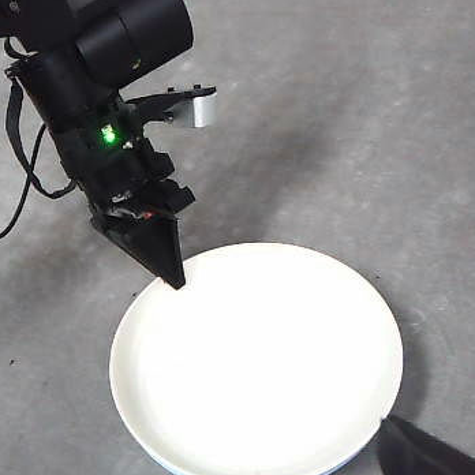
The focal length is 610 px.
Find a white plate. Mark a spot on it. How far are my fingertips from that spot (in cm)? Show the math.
Where the fingertips would meet: pixel (156, 436), depth ≈ 12.3 cm
White plate: pixel (257, 373), depth ≈ 45.9 cm
Ahead = object depth - fingertip depth = 45.9 - 12.3 = 33.6 cm
Right of the fingertips ≈ 7.8 cm
Down from the fingertips ≈ 3.4 cm
Total distance = √(ahead² + right² + down²) = √(33.6² + 7.8² + 3.4²) = 34.7 cm
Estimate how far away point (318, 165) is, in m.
0.586
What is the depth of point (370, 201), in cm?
54.1
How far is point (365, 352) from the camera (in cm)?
43.7
